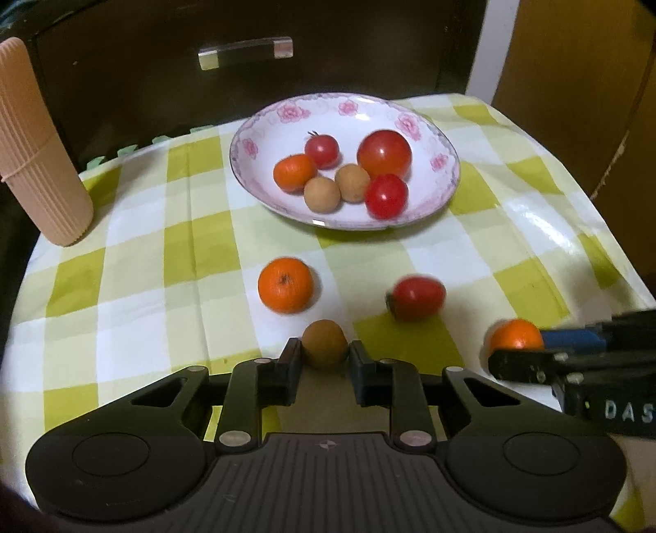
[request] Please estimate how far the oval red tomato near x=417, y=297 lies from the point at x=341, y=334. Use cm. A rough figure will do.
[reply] 5 cm
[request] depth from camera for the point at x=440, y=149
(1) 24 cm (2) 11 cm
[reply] (1) 24 cm
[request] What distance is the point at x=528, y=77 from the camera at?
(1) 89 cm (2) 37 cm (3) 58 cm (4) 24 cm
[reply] (3) 58 cm
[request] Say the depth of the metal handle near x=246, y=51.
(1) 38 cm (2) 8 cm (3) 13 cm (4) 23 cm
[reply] (4) 23 cm
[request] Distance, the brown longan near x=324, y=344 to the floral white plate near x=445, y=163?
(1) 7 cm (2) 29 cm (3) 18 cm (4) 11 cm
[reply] (3) 18 cm
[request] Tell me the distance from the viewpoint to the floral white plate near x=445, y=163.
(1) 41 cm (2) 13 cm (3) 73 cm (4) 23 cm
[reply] (4) 23 cm
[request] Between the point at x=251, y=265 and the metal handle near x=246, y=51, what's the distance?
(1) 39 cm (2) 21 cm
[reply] (2) 21 cm
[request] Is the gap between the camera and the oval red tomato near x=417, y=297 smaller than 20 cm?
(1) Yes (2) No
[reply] (1) Yes
